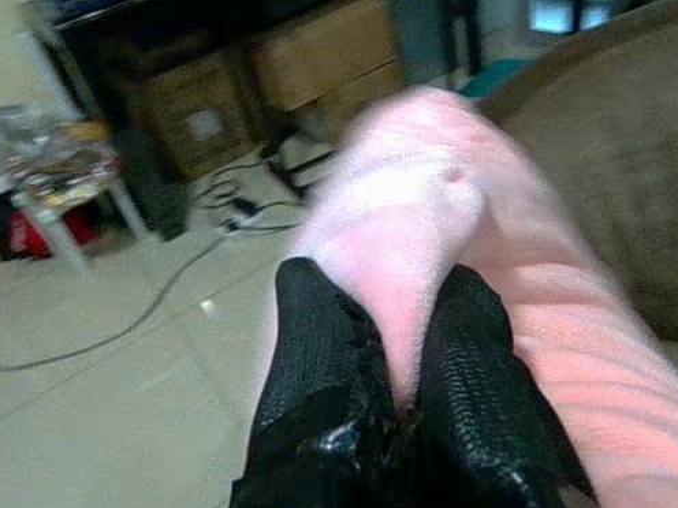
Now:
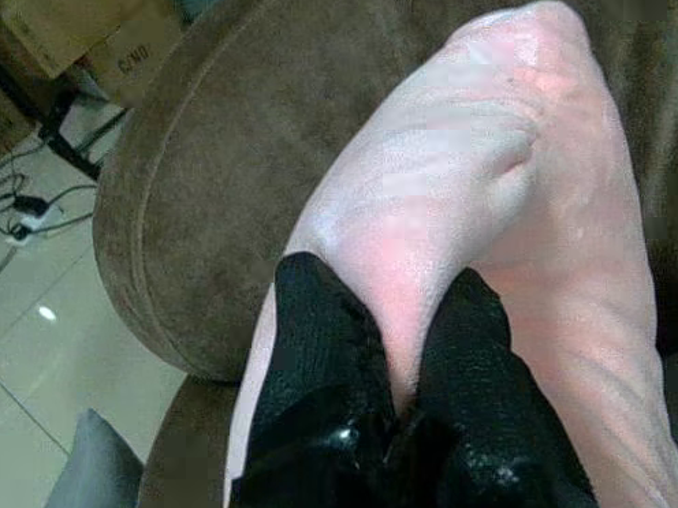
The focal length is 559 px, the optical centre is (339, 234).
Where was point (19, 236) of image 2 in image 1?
[229, 229]
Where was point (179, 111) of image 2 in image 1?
[519, 116]
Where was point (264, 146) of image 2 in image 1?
[579, 158]
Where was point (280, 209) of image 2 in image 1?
[575, 212]
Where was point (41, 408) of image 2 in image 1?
[220, 372]
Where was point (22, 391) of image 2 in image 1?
[206, 353]
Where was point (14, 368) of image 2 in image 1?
[203, 333]
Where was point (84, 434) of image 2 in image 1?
hidden
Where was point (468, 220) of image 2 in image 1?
moved
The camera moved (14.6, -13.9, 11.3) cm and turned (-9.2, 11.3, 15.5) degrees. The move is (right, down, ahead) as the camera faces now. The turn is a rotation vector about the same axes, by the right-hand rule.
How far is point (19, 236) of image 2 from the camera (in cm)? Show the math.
Match in image 1: (229, 229)
Lens distortion: small
With the camera's turn undone = (229, 229) rotated by (9.2, -11.3, -15.5) degrees = (98, 184)
Shift in x = 98 − 19 = 79 px
Pixels from centre = 98 − 339 = -241 px
Depth = (focal length × move right − pixels from centre × move ahead) ÷ shift = (559 × 14.6 − (-241) × 11.3) ÷ 79 = (8161.4 − (-2723.3)) ÷ 79 = 10884.7 ÷ 79 = 137.8 cm
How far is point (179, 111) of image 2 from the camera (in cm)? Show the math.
Match in image 1: (519, 116)
Lens distortion: small
With the camera's turn undone = (519, 116) rotated by (9.2, -11.3, -15.5) degrees = (360, -5)
Shift in x = 360 − 179 = 181 px
Pixels from centre = 360 − 339 = 21 px
Depth = (focal length × move right − pixels from centre × move ahead) ÷ shift = (559 × 14.6 − 21 × 11.3) ÷ 181 = (8161.4 − 237.3) ÷ 181 = 7924.1 ÷ 181 = 43.8 cm
